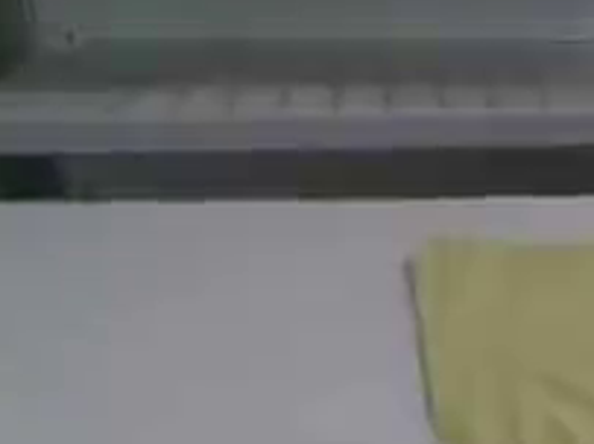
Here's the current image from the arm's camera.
Input: For my depth test, please say which of point (42, 220) and point (534, 246) is the farther object.
Output: point (42, 220)
Input: As seen in the photo, which lies farther from the camera: point (285, 94) or point (133, 325)?
Output: point (285, 94)
Input: Can you tell how far point (422, 132) is from the camera, in m? Leave out the unit.
Output: 1.039
Input: Compute the depth of point (10, 354) in camera coordinates. In m, please. Leave out the unit.
Output: 0.413
